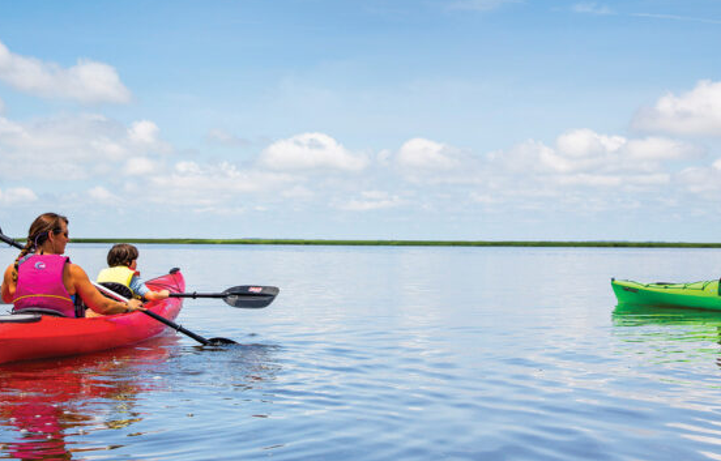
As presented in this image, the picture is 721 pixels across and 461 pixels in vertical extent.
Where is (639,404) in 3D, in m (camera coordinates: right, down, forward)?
(3.41, 2.12, 10.29)

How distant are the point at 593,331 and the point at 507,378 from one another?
25.1 feet

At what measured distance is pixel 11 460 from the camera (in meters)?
7.71

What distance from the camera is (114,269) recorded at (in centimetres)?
1614

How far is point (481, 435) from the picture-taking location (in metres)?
8.65

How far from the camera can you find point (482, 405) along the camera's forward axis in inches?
406

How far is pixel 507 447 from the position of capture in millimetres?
8126

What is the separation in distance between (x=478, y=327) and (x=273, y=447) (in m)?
12.5

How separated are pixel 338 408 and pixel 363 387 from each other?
5.30 ft

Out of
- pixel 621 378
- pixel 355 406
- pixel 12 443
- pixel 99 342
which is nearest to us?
pixel 12 443

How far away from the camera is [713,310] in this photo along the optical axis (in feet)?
75.8

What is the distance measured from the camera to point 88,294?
44.8 feet

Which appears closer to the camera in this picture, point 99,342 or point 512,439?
point 512,439

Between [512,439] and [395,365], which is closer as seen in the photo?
[512,439]

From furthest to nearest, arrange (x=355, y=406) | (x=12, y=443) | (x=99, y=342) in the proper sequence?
(x=99, y=342)
(x=355, y=406)
(x=12, y=443)

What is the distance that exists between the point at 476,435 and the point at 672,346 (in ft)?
29.9

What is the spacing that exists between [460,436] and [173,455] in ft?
9.12

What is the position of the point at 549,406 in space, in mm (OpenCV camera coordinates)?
(2276, 2108, 10192)

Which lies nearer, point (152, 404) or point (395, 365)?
point (152, 404)

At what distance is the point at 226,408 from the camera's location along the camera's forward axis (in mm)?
10085

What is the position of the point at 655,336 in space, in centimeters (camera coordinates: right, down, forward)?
(641, 230, 1815)

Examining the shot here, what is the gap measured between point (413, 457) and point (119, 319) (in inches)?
348

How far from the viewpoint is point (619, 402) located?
10394 millimetres
